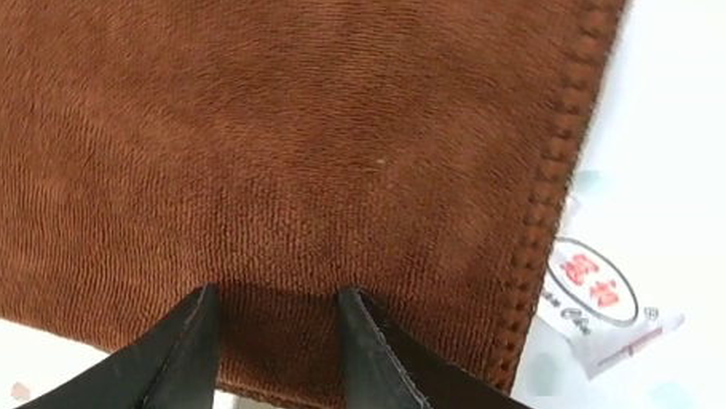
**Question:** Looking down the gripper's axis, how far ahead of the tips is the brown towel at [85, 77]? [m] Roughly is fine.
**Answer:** 0.03

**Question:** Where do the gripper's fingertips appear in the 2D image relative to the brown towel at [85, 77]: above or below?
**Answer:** below

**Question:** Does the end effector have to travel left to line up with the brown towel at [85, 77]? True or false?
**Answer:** true

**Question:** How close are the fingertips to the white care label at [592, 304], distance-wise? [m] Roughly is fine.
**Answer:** 0.07

